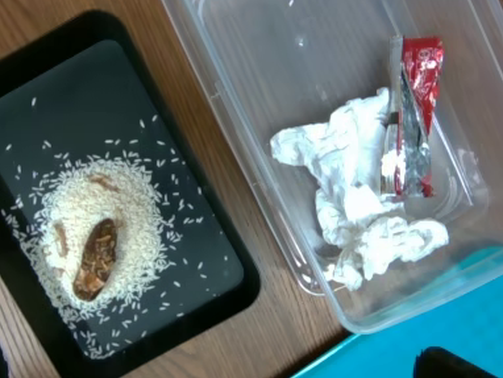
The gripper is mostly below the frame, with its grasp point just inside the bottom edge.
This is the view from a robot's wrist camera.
The gripper must shift which way to line up with the black tray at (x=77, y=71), left or right?
Answer: left
In the picture from the camera on the wrist, what's the up/down difference between the black tray and the gripper's direction line in m? Round it.
Answer: up by 0.02 meters
After going 0.68 meters forward, am I still short of the black tray? (yes/no)
Answer: no
